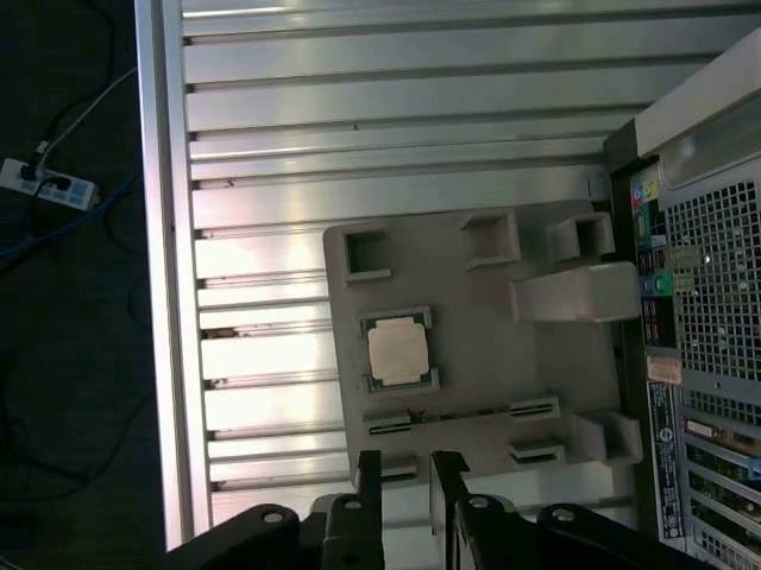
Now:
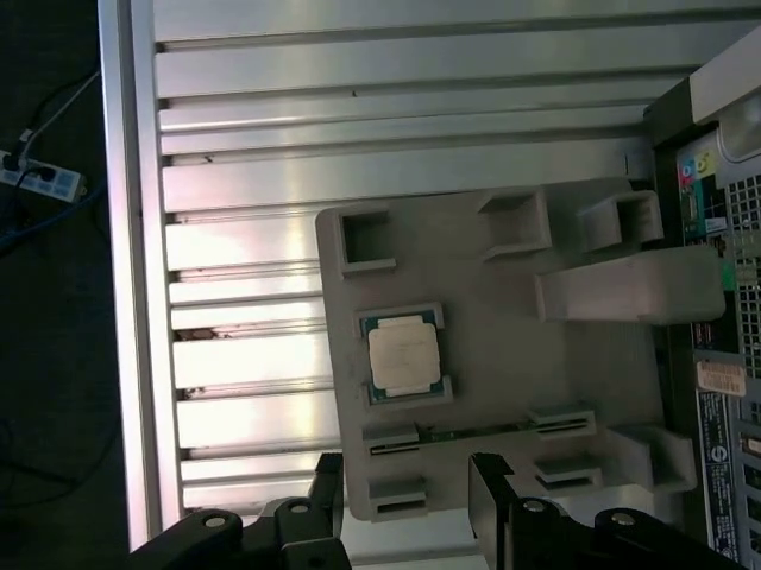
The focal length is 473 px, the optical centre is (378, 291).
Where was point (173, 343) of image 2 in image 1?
[201, 341]
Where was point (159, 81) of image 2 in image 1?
[190, 117]
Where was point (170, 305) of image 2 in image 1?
[198, 309]
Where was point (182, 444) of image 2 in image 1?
[208, 427]
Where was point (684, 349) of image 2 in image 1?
[636, 346]
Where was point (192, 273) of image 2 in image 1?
[216, 281]
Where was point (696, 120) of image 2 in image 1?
[640, 154]
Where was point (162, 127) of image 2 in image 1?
[191, 156]
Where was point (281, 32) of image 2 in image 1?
[293, 75]
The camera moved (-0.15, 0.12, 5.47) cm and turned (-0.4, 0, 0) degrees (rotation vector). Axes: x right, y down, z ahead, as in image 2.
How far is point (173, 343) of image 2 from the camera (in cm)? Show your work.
Same point in image 1: (201, 341)
Lens distortion: small
Corrected for the turn = (201, 341) rotated by (0.4, 0, 0) degrees = (201, 338)
Disparity in x = 201 − 173 = 28 px
Pixels from centre = 201 − 378 = -177 px
Depth = (focal length × move right − pixels from centre × move ahead) / disparity = (473 × (-0.15) − (-177) × 5.47) / 28 = (-70.95 − (-968.19)) / 28 = 897.24 / 28 = 32.0 cm
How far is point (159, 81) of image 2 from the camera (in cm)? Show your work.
Same point in image 1: (190, 117)
Lens distortion: small
Corrected for the turn = (190, 117) rotated by (0.4, 0, 0) degrees = (190, 113)
Disparity in y = 113 − 81 = 32 px
Pixels from centre = 113 − 291 = -178 px
Depth = (focal length × move down − pixels from centre × move ahead) / disparity = (473 × 0.12 − (-178) × 5.47) / 32 = (56.76 − (-973.66)) / 32 = 1030.42 / 32 = 32.2 cm
